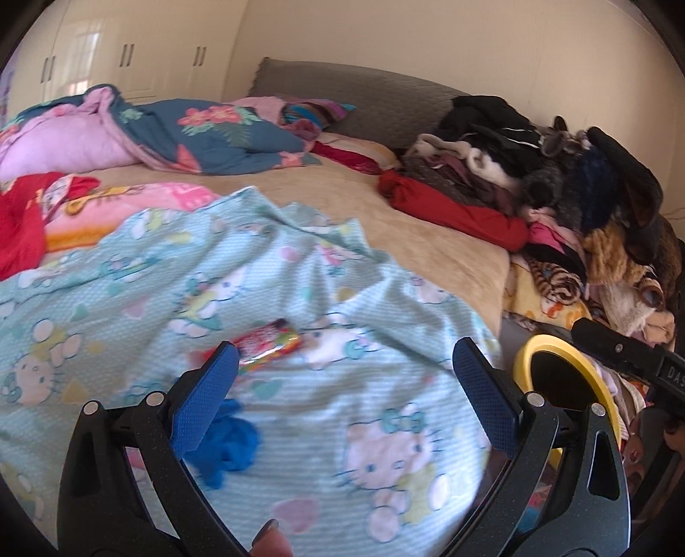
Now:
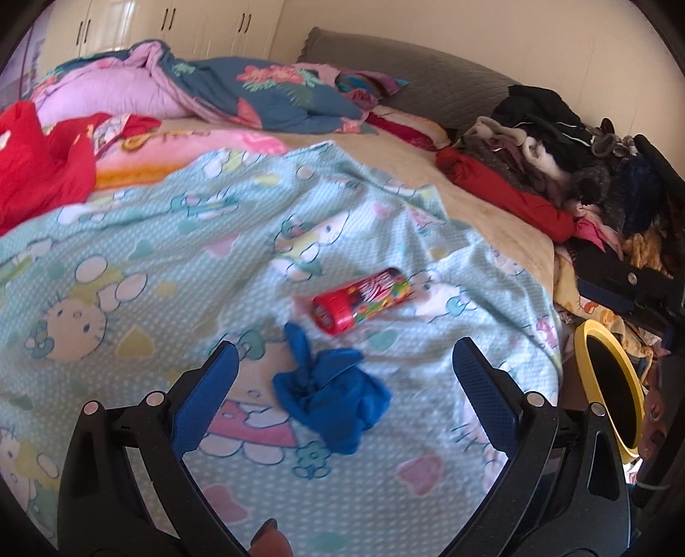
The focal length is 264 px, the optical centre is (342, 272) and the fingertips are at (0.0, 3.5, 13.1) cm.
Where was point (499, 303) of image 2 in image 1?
[409, 340]
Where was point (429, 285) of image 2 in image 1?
[321, 332]
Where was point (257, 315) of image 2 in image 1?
[156, 371]
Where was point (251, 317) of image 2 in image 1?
[152, 372]
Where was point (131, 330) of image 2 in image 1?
[71, 382]
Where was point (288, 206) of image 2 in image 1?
[197, 263]
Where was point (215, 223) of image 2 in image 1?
[136, 285]
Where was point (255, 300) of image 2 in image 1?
[154, 358]
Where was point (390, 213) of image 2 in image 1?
[300, 256]
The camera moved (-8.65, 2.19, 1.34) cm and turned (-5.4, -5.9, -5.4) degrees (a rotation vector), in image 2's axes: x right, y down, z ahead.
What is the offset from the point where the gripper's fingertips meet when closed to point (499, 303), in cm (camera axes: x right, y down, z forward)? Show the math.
Same point in image 1: (409, 340)
Lens distortion: too large to triangulate
Estimated depth: about 27.0 cm
Right of the camera: about 18.5 cm
Down from the camera: about 3.7 cm
From the fingertips = (right, down, depth) - fingertips = (18.5, 3.7, 27.0) - (0.0, 3.5, 13.1) = (18.5, 0.2, 13.9) cm
Between the fingers? no
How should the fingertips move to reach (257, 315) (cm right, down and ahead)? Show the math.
Same point in image 1: (156, 371)
Lens distortion: too large to triangulate
Estimated depth: about 18.3 cm
Right of the camera: about -6.2 cm
Down from the camera: about 3.1 cm
From the fingertips = (right, down, depth) - fingertips = (-6.2, 3.1, 18.3) - (0.0, 3.5, 13.1) = (-6.2, -0.4, 5.2) cm
Between the fingers? no
